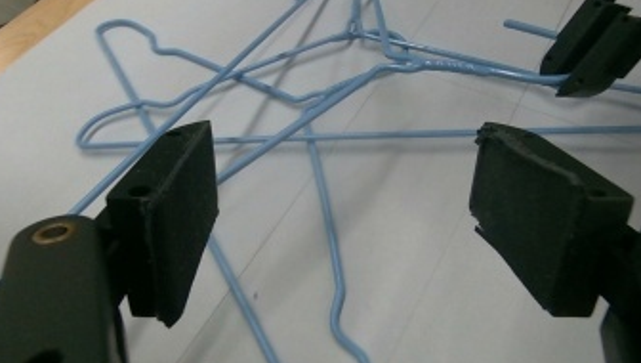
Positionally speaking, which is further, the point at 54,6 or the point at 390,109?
the point at 54,6

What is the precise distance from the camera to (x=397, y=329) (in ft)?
0.68

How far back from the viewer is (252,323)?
0.21 metres

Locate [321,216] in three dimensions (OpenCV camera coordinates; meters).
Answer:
(0.000, 0.021, 0.245)

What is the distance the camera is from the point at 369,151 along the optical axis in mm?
266

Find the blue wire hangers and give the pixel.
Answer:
(342, 136)

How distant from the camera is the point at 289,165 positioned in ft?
0.88

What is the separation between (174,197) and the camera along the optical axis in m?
0.08

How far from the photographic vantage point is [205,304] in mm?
223

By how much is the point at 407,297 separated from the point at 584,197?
0.15 meters

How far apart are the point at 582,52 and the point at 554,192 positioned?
0.14 m

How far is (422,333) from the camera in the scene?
8.01 inches

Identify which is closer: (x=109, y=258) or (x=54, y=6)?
(x=109, y=258)

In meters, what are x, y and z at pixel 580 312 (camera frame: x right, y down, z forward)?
(0.052, 0.026, 0.082)

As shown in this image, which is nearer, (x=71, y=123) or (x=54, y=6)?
(x=71, y=123)

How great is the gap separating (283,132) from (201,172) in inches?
6.98

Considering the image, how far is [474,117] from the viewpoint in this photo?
27.2cm

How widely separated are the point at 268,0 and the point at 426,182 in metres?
0.23
